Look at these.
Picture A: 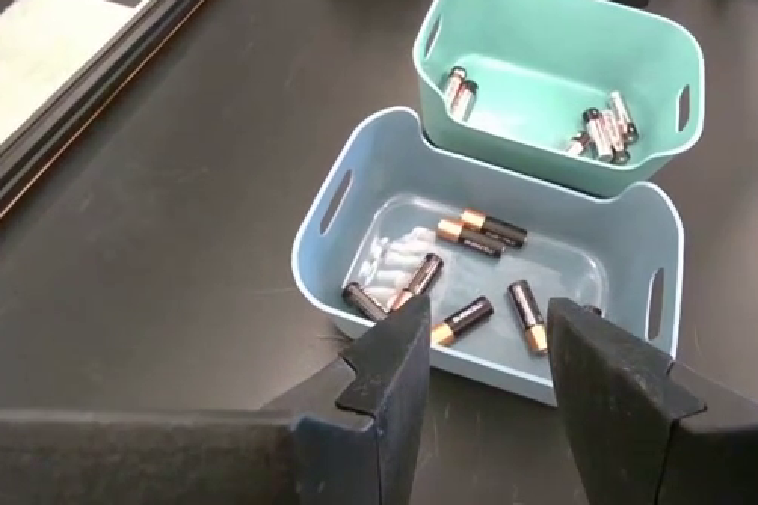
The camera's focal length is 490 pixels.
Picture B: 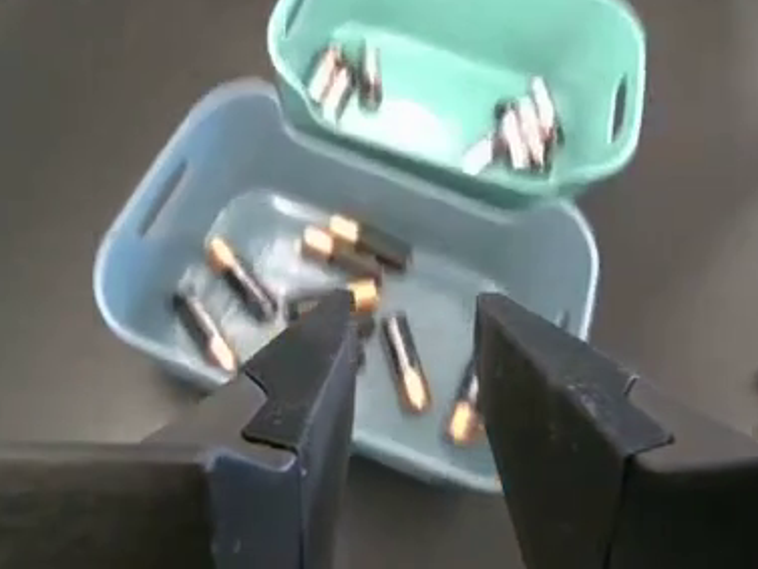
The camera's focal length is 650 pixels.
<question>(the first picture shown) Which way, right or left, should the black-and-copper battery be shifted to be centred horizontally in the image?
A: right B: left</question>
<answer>B</answer>
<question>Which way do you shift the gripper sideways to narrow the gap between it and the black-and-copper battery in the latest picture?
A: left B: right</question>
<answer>A</answer>
